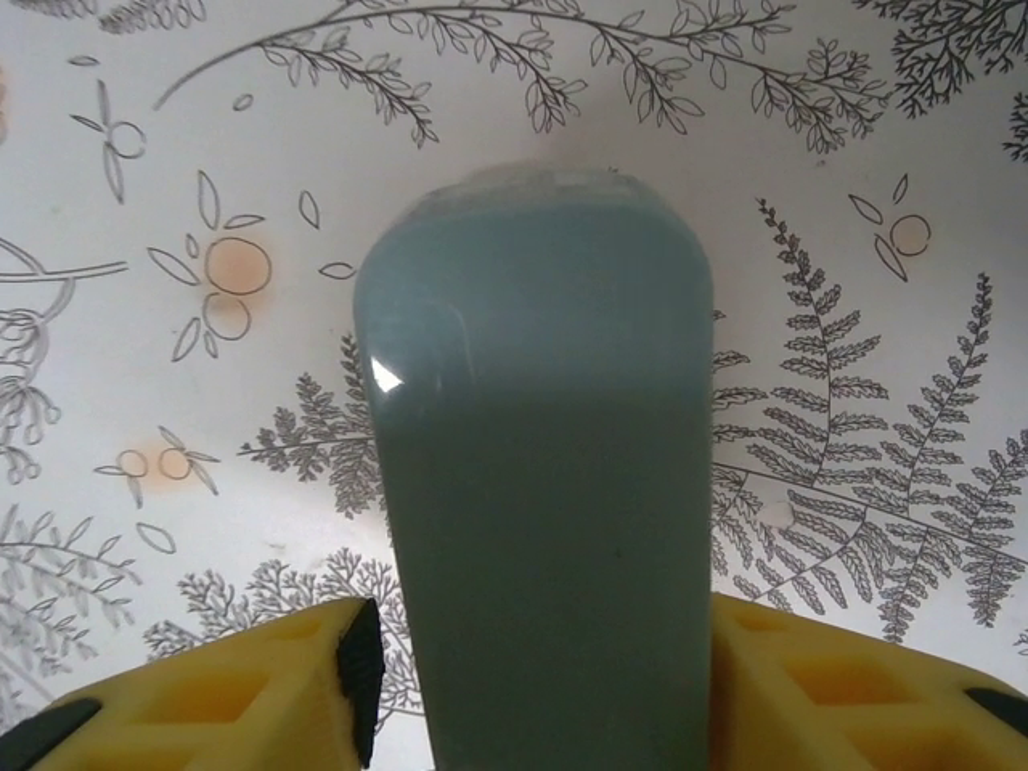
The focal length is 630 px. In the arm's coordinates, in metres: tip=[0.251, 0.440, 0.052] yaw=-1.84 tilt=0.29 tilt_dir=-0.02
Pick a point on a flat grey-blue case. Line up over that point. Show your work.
Flat grey-blue case: pixel (538, 482)
Where the gripper would land: (526, 624)
Offset right in the image: about 0.003 m
Offset up in the image: about 0.030 m
Image right, in the arm's axes = (cos(yaw), sin(yaw)) = (cos(-1.84), sin(-1.84)) = (-0.266, -0.964)
Image up, in the arm's axes = (-sin(yaw), cos(yaw)) = (0.964, -0.266)
Move = offset right * image right + offset up * image up = 0.003 * (-0.266, -0.964) + 0.030 * (0.964, -0.266) = (0.028, -0.011) m
Goal = tip + move = (0.251, 0.440) + (0.028, -0.011) = (0.279, 0.429) m
Distance to move = sqrt(0.028^2 + (-0.011)^2) = 0.030 m
Lined up to begin with (within 0.02 m)? 0.030 >= 0.02, so no
